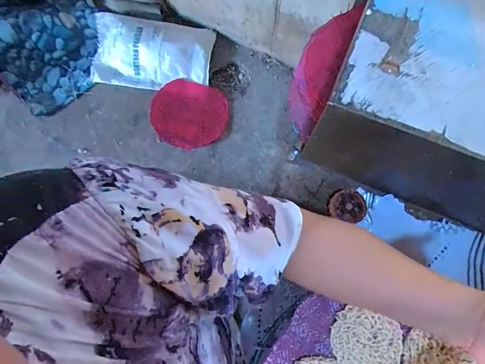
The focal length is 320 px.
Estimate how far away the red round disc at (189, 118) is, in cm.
151.6
